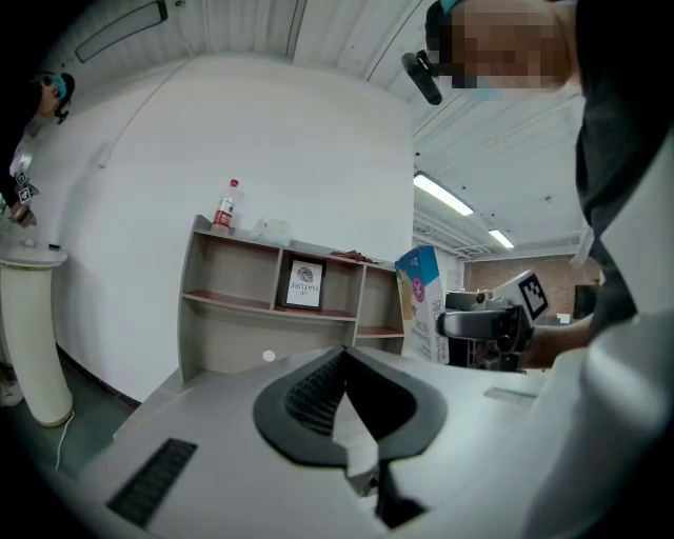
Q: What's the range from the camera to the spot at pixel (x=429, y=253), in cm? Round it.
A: Roughly 16 cm from the viewpoint.
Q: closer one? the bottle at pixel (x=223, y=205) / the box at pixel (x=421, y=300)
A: The box is closer to the camera.
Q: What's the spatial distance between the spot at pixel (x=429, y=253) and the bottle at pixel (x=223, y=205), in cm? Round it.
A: It's about 66 cm.
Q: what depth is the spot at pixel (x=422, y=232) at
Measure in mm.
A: It's 3760 mm away.
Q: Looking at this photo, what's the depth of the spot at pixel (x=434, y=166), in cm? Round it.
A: Depth: 181 cm.
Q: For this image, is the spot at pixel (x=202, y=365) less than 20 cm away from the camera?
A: no
